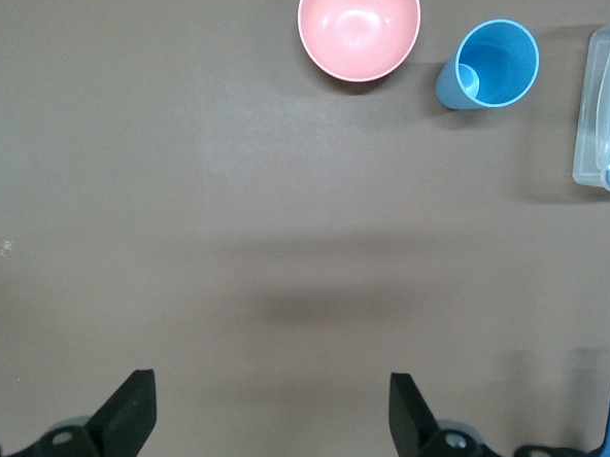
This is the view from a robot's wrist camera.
**Give me the depth of the pink bowl seen at column 360, row 29. (Unit: centimeters) No need to be exact.**
About 48 cm

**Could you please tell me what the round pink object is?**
It is a bowl.

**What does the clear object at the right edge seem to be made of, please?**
It seems to be made of transparent plastic.

**does the blue cup seen at column 490, row 65 sit further than 31 cm away from the lens
Yes or no?**
Yes

**Is pixel column 14, row 273 in excess of 97 cm from the lens? Yes or no?**
No

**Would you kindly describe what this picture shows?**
The picture shows a pink bowl, a blue cup and part of a clear container on a plain greyish surface, with two black gripper fingers at the bottom edge.

**distance camera pixel column 377, row 400
(Unit: centimeters) No need to be exact.**
About 56 cm

